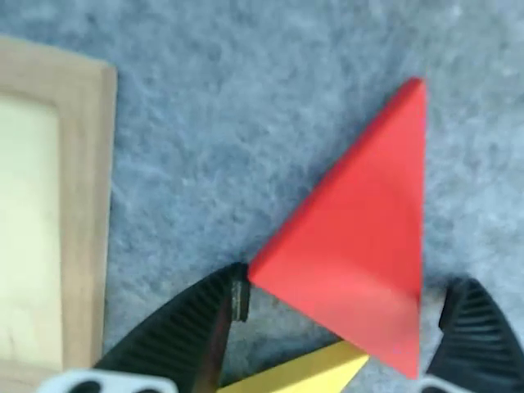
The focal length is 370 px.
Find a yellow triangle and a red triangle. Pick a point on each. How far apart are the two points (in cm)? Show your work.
Yellow triangle: pixel (324, 370), depth ≈ 12.0 cm
Red triangle: pixel (342, 261), depth ≈ 10.3 cm
Difference across the image ≈ 3.8 cm
Depth difference = 12.0 - 10.3 = 1.7 cm
Total distance = sqrt(difference across the image^2 + depth difference^2) = sqrt(3.8^2 + 1.7^2) = 4.2 cm
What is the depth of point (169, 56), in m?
0.088
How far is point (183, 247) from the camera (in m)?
0.112
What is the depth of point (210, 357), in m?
0.086
